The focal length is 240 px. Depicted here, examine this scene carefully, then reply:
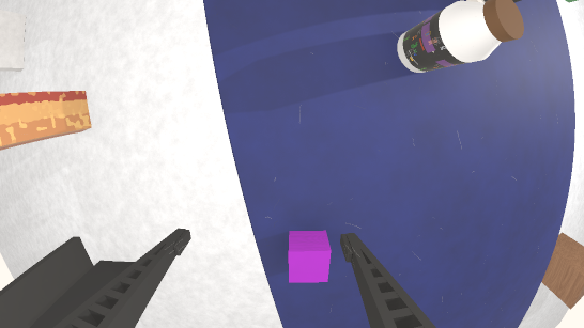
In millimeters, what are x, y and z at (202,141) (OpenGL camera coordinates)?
(-399, 100, -1023)

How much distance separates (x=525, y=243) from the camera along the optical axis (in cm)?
28.7

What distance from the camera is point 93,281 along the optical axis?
963 millimetres

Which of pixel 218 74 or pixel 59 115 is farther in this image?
pixel 59 115

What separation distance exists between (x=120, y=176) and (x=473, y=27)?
142.4 centimetres

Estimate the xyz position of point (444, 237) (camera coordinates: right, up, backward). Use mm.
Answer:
(210, -101, -276)

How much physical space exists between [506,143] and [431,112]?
14.8 centimetres

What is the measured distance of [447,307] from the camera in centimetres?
31.2

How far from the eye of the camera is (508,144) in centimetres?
24.5

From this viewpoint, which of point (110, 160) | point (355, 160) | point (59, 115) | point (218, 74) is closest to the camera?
point (218, 74)

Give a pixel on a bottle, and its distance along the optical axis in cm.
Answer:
[460,34], 12.3 cm

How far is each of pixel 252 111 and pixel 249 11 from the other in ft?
0.359

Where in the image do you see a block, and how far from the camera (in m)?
(308, 256), 0.231 m

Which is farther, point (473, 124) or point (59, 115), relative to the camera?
point (59, 115)

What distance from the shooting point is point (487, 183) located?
0.258 m

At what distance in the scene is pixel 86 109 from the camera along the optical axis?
0.954 metres

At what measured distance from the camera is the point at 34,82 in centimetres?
91.5

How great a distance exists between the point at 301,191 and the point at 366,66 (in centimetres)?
15.0

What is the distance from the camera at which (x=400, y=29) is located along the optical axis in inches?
8.53
